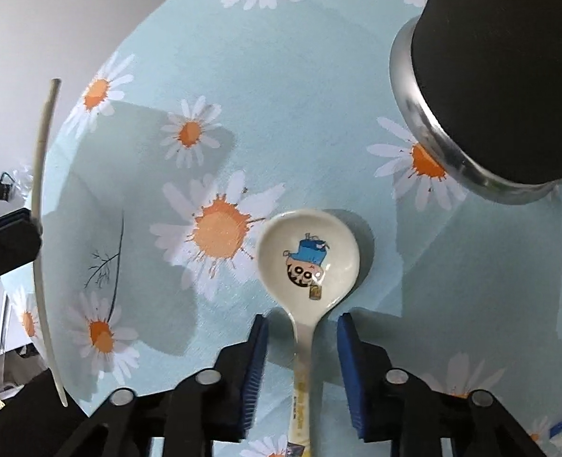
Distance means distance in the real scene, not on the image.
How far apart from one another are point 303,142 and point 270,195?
0.025 meters

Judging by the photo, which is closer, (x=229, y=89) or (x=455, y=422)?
(x=455, y=422)

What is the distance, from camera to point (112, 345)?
12.1cm

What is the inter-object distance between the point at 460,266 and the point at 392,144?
0.193ft

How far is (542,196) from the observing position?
0.099 metres

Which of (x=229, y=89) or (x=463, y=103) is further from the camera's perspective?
(x=229, y=89)

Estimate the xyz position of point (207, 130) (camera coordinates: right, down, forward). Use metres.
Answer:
(-0.032, -0.042, 0.118)

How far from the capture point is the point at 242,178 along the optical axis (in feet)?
0.379

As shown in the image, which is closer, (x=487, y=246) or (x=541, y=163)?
(x=541, y=163)

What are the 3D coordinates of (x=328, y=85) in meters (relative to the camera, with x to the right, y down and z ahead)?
(0.020, -0.062, 0.113)

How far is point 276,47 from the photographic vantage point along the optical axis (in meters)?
0.116

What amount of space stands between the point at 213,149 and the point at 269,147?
0.94 inches

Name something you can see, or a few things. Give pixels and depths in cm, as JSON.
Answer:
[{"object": "ceramic spoon", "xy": [306, 270], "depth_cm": 10.8}, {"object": "counter", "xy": [217, 57], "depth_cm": 11.9}]

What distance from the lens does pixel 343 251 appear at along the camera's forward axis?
0.347 feet

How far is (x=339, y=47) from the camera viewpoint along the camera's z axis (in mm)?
113

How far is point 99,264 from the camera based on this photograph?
12.3 centimetres

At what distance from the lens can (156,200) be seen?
0.392 feet

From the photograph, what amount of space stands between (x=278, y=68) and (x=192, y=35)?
5.4 cm
